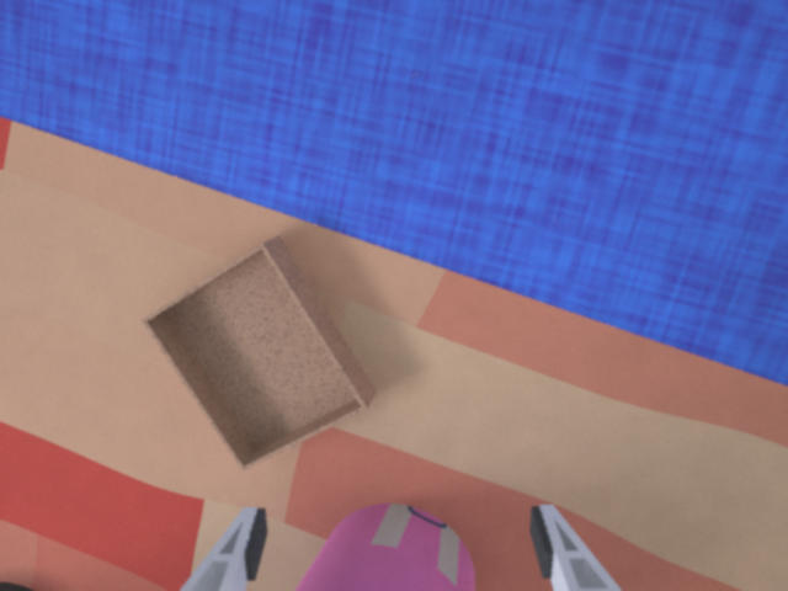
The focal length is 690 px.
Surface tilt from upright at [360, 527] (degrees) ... 5 deg
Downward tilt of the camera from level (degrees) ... 71 deg
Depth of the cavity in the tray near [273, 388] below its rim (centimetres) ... 1.4 centimetres
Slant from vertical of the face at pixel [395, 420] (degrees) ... 90 deg
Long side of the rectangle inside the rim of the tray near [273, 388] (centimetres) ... 6.7 centimetres
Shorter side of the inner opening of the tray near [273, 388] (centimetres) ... 5.6 centimetres
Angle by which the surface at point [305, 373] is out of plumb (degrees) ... 90 deg
